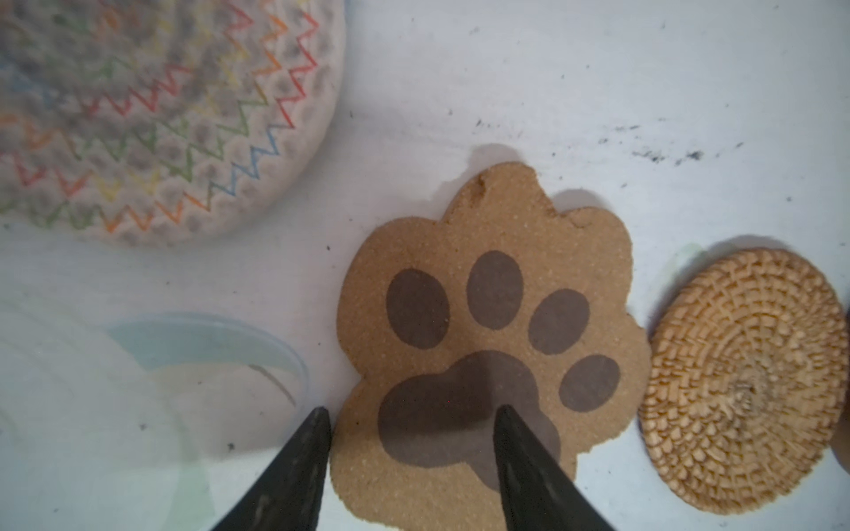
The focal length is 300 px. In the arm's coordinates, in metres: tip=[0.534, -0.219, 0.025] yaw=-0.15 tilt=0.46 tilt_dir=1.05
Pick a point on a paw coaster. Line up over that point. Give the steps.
Paw coaster: at (487, 331)
Spot straight below the gripper: (410, 422)
Error right in the image ≈ 0.026 m
Error up in the image ≈ 0.027 m
Image right, in the arm's axes = (cos(yaw), sin(yaw)) = (cos(-0.15), sin(-0.15)) = (0.989, -0.149)
Image up, in the arm's axes = (-sin(yaw), cos(yaw)) = (0.149, 0.989)
Move = error right * image right + error up * image up = 0.026 * (0.989, -0.149) + 0.027 * (0.149, 0.989) = (0.030, 0.023) m
Goal = tip + move = (0.534, -0.219) + (0.030, 0.023) = (0.564, -0.196) m
Length of the move = sqrt(0.030^2 + 0.023^2) = 0.038 m
Lined up before the move (within 0.02 m)? 0.038 >= 0.02, so no
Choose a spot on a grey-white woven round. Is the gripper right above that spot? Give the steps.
Grey-white woven round: at (152, 115)
Spot straight below the gripper: (410, 422)
Error right in the image ≈ -0.066 m
Error up in the image ≈ 0.084 m
Image right, in the arm's axes = (cos(yaw), sin(yaw)) = (cos(-0.15), sin(-0.15)) = (0.989, -0.149)
Image up, in the arm's axes = (-sin(yaw), cos(yaw)) = (0.149, 0.989)
Move = error right * image right + error up * image up = -0.066 * (0.989, -0.149) + 0.084 * (0.149, 0.989) = (-0.053, 0.093) m
Goal = tip + move = (0.534, -0.219) + (-0.053, 0.093) = (0.481, -0.126) m
Length of the move = sqrt((-0.053)^2 + 0.093^2) = 0.107 m
Lined up (within 0.02 m)? 0.107 >= 0.02, so no
